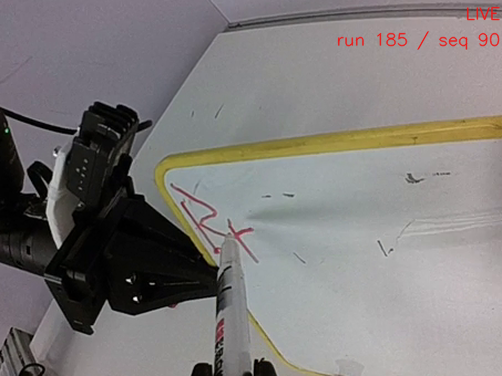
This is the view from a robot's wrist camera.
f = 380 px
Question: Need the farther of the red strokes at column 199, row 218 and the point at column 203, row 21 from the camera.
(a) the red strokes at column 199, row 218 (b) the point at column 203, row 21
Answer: b

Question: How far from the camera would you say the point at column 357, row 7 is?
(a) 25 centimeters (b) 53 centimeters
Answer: b

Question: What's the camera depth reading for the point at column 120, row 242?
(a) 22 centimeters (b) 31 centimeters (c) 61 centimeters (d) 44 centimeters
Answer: a

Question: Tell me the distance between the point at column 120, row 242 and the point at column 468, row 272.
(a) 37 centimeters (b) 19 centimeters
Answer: b

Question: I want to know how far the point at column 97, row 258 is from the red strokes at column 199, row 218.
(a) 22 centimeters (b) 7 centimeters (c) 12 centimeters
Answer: b

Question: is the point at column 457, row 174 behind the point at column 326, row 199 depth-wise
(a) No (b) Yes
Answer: a

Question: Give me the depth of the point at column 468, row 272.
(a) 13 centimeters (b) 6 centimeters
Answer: a

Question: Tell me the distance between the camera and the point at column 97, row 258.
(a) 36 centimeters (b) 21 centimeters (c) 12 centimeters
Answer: b

